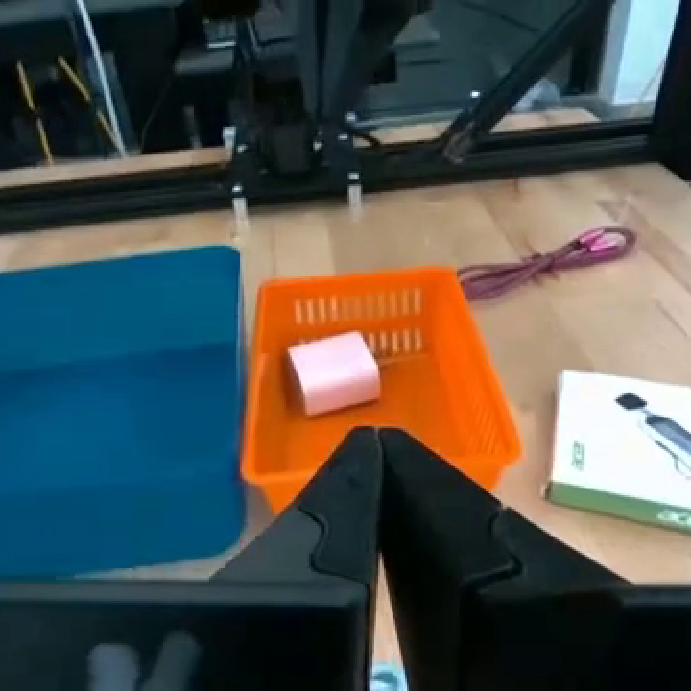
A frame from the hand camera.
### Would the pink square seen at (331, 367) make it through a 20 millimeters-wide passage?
no

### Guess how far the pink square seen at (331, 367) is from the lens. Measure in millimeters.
341 millimeters

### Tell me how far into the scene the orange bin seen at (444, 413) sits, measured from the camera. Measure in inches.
13.3 inches

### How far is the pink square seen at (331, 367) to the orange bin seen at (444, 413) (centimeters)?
6.7 centimeters

